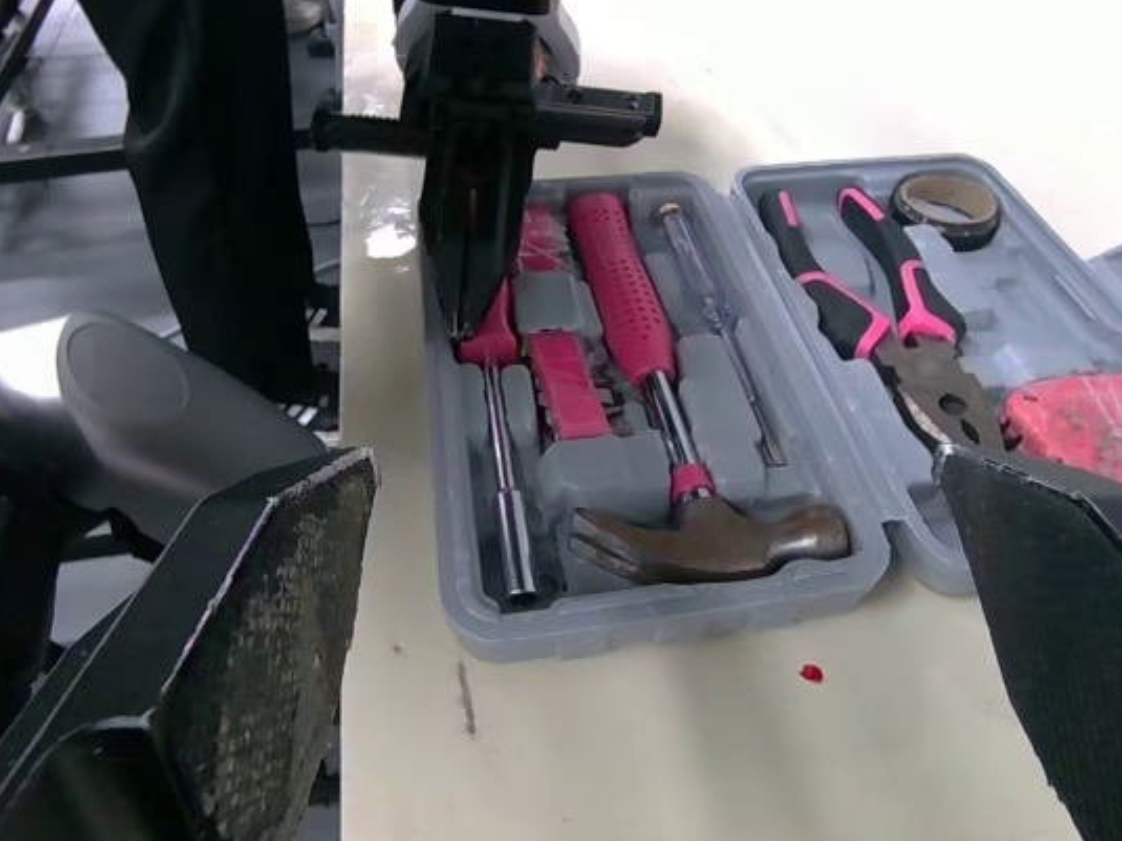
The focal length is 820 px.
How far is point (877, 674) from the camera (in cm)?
21.4
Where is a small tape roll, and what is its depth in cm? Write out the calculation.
Pixel: (953, 204)
Endpoints: (898, 182), (997, 230)
Span in pixels = sqrt((997 - 898)**2 + (230 - 182)**2) = 110 px
Actual span ~ 4.4 cm
Depth = focal length * actual span / span in pixels = 820 * 4.4 / 110 = 32.8 cm
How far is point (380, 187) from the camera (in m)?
0.36
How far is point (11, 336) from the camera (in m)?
0.36
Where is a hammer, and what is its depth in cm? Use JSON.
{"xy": [716, 544], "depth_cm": 21.7}
